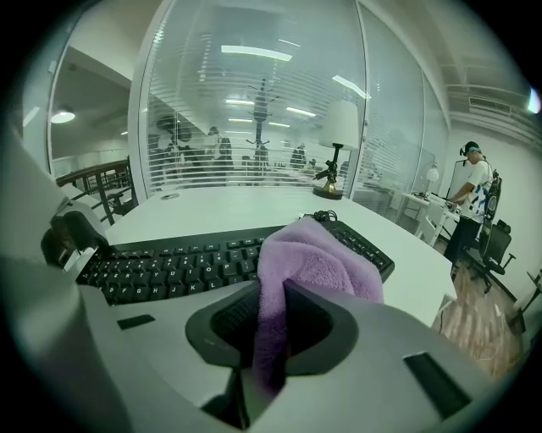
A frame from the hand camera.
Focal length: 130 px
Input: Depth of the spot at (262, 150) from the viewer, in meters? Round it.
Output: The depth is 0.50 meters.
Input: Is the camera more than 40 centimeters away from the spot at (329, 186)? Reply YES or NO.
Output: YES.
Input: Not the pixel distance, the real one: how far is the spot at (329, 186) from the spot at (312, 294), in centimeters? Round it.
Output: Roughly 51 centimeters in a straight line.
